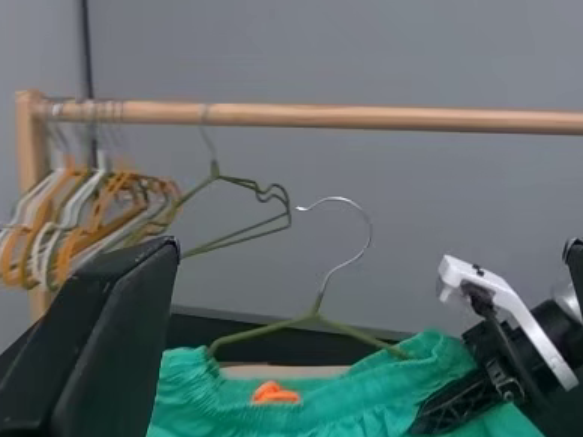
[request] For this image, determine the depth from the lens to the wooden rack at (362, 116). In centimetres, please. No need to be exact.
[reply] 68 cm
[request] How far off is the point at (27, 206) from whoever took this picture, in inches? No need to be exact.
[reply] 26 in
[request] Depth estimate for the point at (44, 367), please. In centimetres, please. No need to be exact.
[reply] 6 cm
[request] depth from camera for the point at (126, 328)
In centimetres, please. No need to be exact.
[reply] 8 cm
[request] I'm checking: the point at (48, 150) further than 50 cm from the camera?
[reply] yes
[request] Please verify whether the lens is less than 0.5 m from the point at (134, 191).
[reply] no
